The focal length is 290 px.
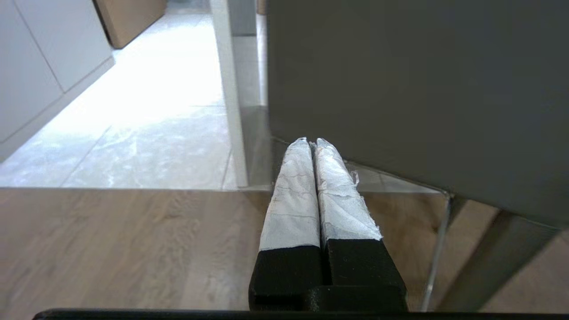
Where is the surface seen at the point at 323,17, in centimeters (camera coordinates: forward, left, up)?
(28.6, -3.9, 14.5)

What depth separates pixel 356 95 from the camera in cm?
32.2

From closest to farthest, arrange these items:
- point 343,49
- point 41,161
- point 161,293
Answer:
point 343,49 < point 161,293 < point 41,161

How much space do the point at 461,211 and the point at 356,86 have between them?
90.2 cm

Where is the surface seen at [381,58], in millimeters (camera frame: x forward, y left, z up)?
(286, -96, 103)

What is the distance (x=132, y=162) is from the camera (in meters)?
1.178

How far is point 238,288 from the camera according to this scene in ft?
2.626

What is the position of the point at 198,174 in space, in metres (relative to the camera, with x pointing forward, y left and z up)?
(1.125, 0.333, -0.046)

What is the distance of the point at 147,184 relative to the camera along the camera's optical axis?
108.4 cm

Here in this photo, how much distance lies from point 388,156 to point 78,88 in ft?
5.942

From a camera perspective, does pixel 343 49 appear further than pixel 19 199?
No

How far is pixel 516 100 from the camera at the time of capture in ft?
0.838

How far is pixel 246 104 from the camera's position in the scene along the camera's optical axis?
38.64 inches

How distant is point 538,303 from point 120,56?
244.3 centimetres

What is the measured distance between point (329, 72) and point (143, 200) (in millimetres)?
930

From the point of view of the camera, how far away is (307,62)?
0.324 m

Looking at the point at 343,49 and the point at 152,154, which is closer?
the point at 343,49

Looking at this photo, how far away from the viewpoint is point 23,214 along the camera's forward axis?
99.1cm

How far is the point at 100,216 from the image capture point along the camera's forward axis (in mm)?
977

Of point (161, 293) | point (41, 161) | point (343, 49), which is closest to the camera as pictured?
point (343, 49)

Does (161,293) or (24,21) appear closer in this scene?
(161,293)

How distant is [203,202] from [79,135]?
2.502 ft

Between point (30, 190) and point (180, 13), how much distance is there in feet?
7.323
